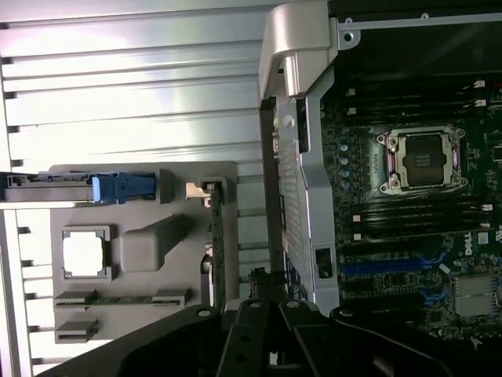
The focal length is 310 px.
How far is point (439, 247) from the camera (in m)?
0.352
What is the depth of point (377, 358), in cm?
9.1
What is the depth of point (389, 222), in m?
0.349
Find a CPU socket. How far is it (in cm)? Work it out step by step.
Location: (422, 156)
Edge pixels: (385, 162), (459, 158)
Apparent size = √((459 − 385)² + (162 − 158)²) = 74 px
Actual size ≈ 8.5 cm
Depth = focal length × actual size ÷ apparent size = 310 × 8.5 ÷ 74 = 35.6 cm
